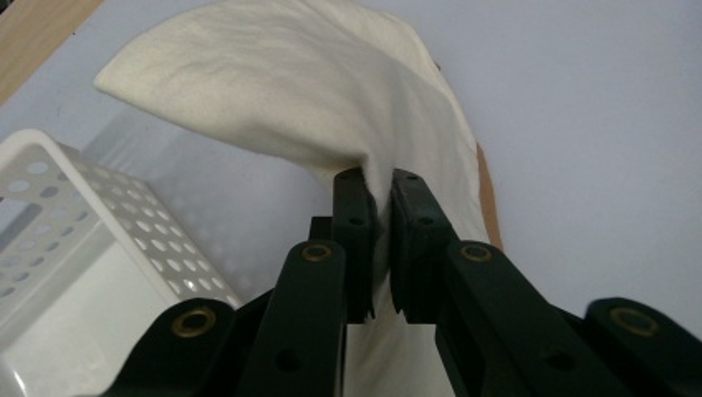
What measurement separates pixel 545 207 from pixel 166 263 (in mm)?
202

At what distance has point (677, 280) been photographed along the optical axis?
185 mm

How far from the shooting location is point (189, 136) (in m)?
0.243

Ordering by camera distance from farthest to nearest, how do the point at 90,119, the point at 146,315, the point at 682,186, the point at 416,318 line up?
the point at 90,119, the point at 146,315, the point at 682,186, the point at 416,318

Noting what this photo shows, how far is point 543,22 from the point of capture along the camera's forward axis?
214mm

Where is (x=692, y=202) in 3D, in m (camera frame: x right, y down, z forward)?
(0.182, 0.002, 0.189)

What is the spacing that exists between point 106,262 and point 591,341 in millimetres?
272

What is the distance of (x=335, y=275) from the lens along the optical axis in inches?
2.68

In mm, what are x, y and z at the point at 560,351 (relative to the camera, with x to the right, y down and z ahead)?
(30, 22, 50)

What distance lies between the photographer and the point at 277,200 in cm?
22.7

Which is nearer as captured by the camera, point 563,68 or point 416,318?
point 416,318

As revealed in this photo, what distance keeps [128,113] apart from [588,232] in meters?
0.306

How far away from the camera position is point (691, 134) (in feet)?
0.633

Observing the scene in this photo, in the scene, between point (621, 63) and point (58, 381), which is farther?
point (58, 381)

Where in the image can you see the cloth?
[331,91]

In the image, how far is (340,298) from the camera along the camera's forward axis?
0.204ft

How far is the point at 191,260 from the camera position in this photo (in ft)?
0.664

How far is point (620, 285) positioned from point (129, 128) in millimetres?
321
